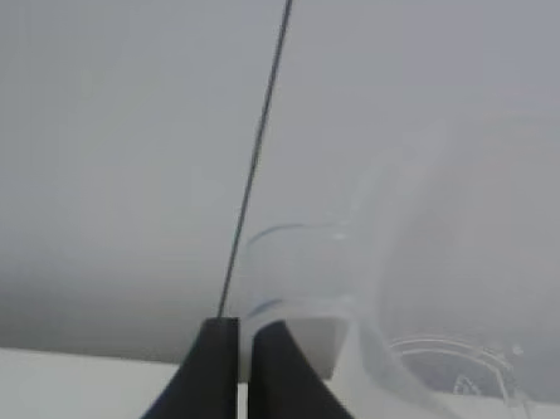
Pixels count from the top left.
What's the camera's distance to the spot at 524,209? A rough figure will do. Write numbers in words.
five hundred forty-three millimetres
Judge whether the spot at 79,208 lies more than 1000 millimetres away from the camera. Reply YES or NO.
NO
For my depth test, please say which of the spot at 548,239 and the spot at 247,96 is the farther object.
the spot at 548,239
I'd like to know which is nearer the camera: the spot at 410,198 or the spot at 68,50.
the spot at 68,50
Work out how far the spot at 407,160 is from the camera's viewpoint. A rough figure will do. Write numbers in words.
five hundred eleven millimetres
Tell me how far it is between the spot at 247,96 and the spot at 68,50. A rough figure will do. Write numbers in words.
one hundred twenty-six millimetres
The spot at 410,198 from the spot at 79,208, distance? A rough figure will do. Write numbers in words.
two hundred sixty-one millimetres
